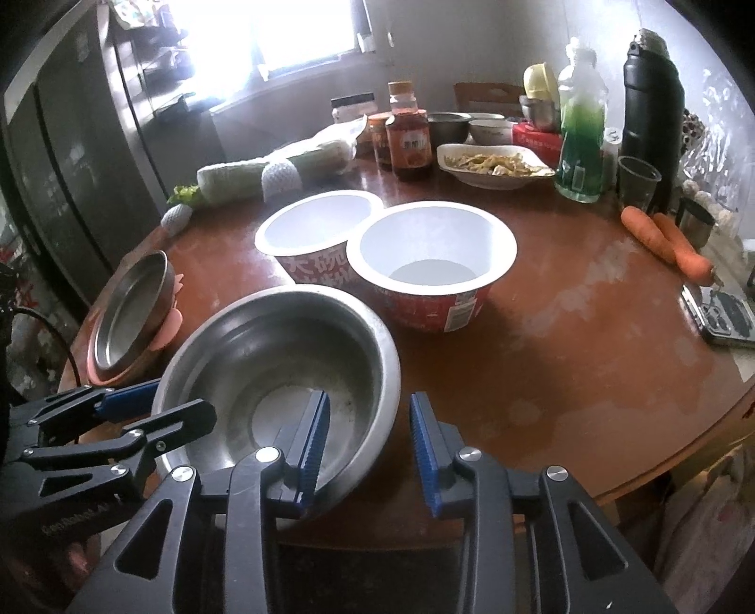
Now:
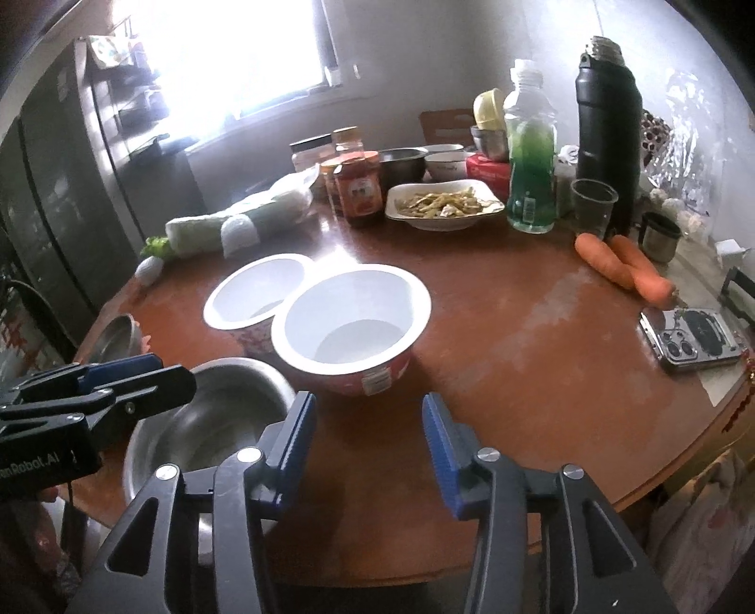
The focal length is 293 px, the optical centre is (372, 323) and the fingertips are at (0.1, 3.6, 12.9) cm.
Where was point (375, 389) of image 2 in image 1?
[453, 325]
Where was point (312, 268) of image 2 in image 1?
[379, 203]
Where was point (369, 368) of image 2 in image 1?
[462, 292]
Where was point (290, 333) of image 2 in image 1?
[367, 257]
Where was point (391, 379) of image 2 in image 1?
[471, 315]
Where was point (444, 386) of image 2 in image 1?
[519, 327]
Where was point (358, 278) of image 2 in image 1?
[430, 215]
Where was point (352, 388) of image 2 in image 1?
[435, 320]
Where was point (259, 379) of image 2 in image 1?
[326, 308]
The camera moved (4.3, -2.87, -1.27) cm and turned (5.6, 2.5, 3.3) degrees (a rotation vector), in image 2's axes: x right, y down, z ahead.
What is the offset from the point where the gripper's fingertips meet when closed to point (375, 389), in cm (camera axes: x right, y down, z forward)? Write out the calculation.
Match in image 1: (453, 325)
Lens distortion: small
With the camera's turn undone = (453, 325) rotated by (-5.6, -2.5, -3.3) degrees = (441, 349)
Parallax in x = 441 − 375 = 66 px
Pixels from centre = 441 − 372 = 69 px
Depth = (focal length × move right − pixels from centre × move ahead) / parallax = (293 × 4.3 − 69 × (-1.27)) / 66 = (1259.9 − (-87.63)) / 66 = 1347.53 / 66 = 20.4 cm
Right of the camera = (x − centre x) × depth / focal length = (375 − 372) × 20.4 / 293 = 0.2 cm
Down from the camera = (y − centre y) × depth / focal length = (389 − 323) × 20.4 / 293 = 4.6 cm
From the fingertips = (right, down, depth) − fingertips = (0.2, 4.6, 20.4) − (0.1, 3.6, 12.9) = (0.1, 1.0, 7.5) cm
If I closed now, would that point be between the fingertips? no
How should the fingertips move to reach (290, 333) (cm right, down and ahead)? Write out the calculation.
Match in image 1: (367, 257)
Lens distortion: small
With the camera's turn undone = (367, 257) rotated by (-5.6, -2.5, -3.3) degrees = (351, 287)
Parallax in x = 351 − 290 = 61 px
Pixels from centre = 351 − 372 = -21 px
Depth = (focal length × move right − pixels from centre × move ahead) / parallax = (293 × 4.3 − (-21) × (-1.27)) / 61 = (1259.9 − 26.67) / 61 = 1233.23 / 61 = 20.2 cm
Right of the camera = (x − centre x) × depth / focal length = (290 − 372) × 20.2 / 293 = -5.7 cm
Down from the camera = (y − centre y) × depth / focal length = (333 − 323) × 20.2 / 293 = 0.7 cm
From the fingertips = (right, down, depth) − fingertips = (-5.7, 0.7, 20.2) − (0.1, 3.6, 12.9) = (-5.8, -2.9, 7.3) cm
If I closed now, would that point be between the fingertips? no
